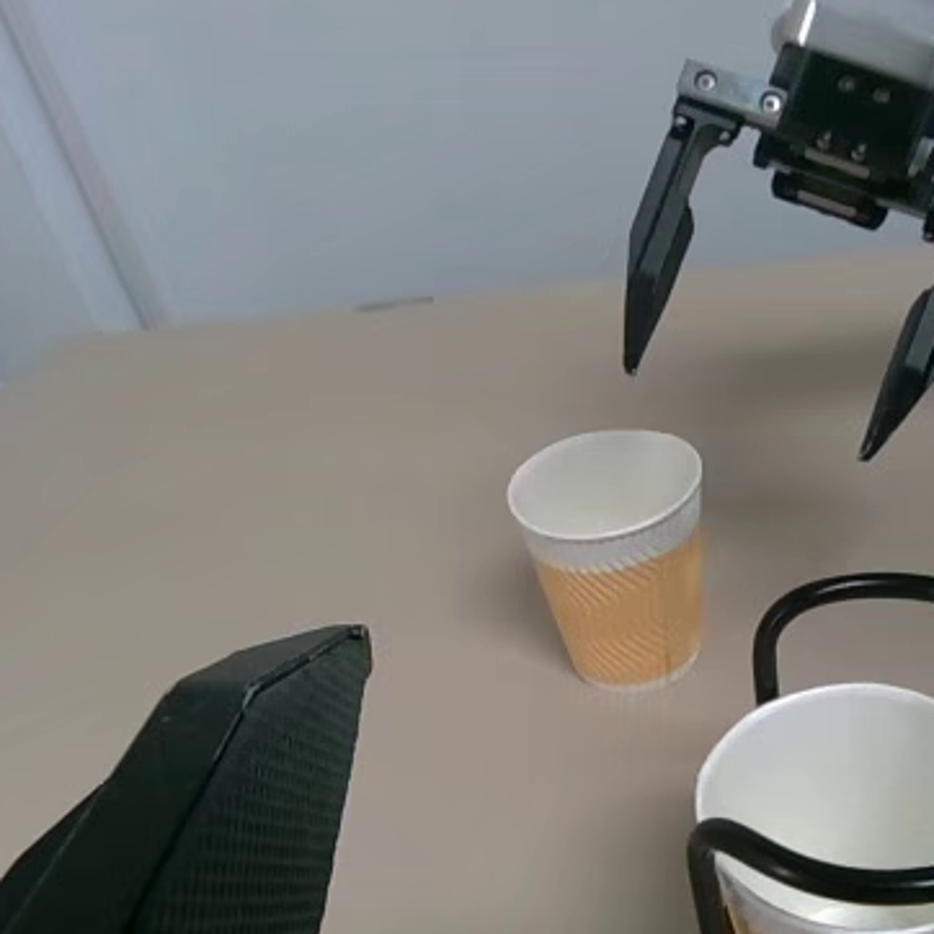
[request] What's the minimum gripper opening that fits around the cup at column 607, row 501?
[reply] roughly 5.8 centimeters
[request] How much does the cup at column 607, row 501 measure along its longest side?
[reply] roughly 9.7 centimeters
